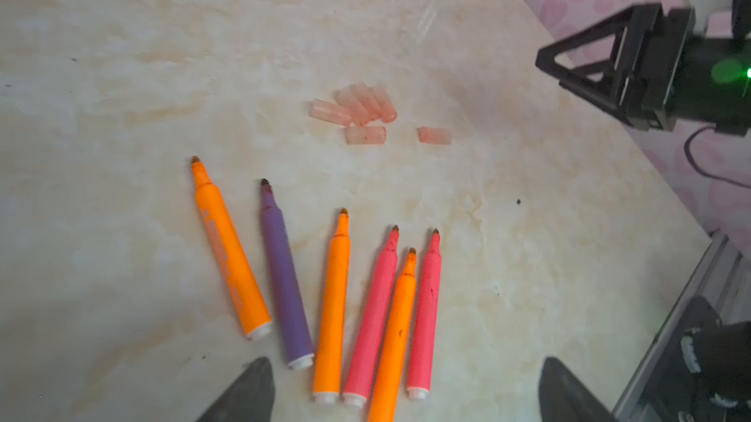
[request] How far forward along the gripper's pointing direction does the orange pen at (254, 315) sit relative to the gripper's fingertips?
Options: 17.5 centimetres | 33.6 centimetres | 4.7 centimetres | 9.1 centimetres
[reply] 9.1 centimetres
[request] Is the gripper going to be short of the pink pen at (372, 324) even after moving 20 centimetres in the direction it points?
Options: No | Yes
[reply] No
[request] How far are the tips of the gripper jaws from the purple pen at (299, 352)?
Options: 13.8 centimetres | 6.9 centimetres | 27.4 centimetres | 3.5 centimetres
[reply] 13.8 centimetres
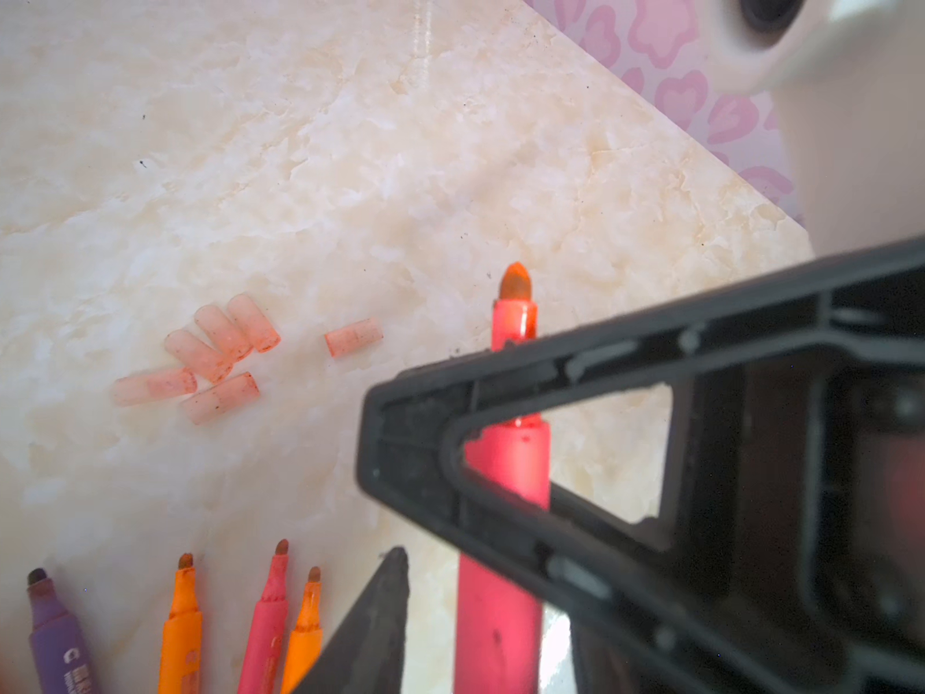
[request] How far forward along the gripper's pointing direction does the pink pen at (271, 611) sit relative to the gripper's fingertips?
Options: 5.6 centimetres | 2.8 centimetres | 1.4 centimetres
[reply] 5.6 centimetres
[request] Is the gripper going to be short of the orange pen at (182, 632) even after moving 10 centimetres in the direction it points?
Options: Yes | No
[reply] No
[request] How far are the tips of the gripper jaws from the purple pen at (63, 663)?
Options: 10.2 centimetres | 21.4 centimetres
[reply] 21.4 centimetres
